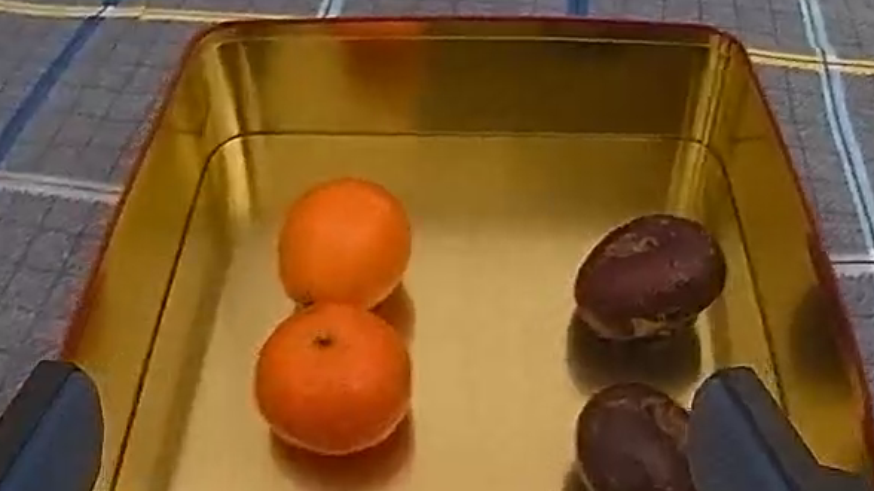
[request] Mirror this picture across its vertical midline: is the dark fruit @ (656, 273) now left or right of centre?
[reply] left
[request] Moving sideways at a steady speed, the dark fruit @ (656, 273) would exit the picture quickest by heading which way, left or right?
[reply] right
